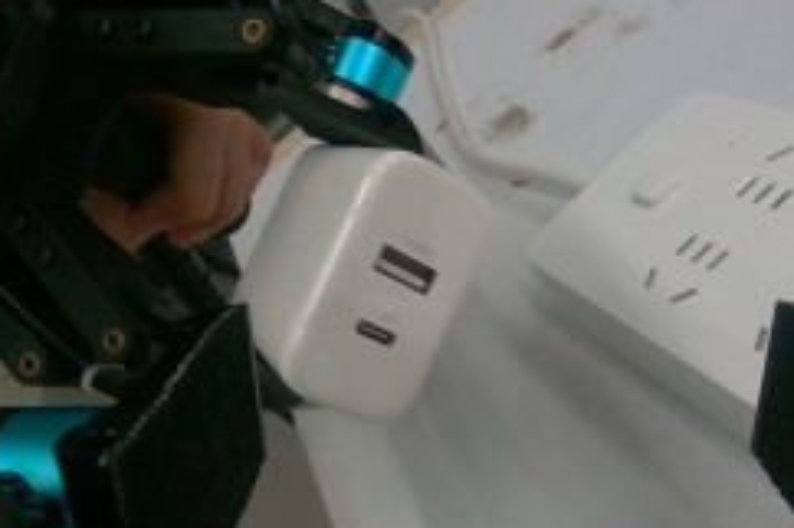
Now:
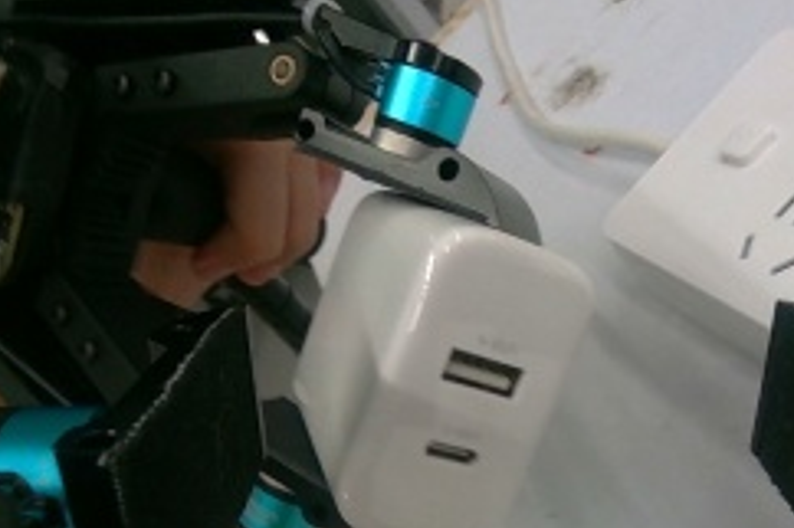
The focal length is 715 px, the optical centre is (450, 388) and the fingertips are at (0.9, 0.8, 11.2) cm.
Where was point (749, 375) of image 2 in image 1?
[649, 394]
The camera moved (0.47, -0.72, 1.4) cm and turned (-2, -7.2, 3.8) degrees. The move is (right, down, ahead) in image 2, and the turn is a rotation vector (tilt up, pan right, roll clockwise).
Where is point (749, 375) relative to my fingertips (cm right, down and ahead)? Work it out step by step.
In image 1: (649, 394)
Lens distortion: small
With the camera's turn undone = (649, 394) rotated by (2, 7.2, -3.8) degrees = (749, 352)
Disparity in y = 352 - 375 = -23 px
Pixels from centre = 352 - 388 = -36 px
Depth = (focal length * move down - pixels from centre * move ahead) / disparity = (715 * (-0.72) - (-36) * 1.4) / (-23) = (-514.8 - (-50.4)) / (-23) = -464.4 / (-23) = 20.2 cm
Right of the camera = (x - centre x) * depth / focal length = (749 - 450) * 20.2 / 715 = 8.4 cm
Down from the camera = (y - centre y) * depth / focal length = (375 - 388) * 20.2 / 715 = -0.4 cm
Offset = (right, down, depth) - fingertips = (8.4, -0.4, 20.2) - (0.9, 0.8, 11.2) = (7.5, -1.2, 9.0) cm
Would the fingertips close on that exact spot? no
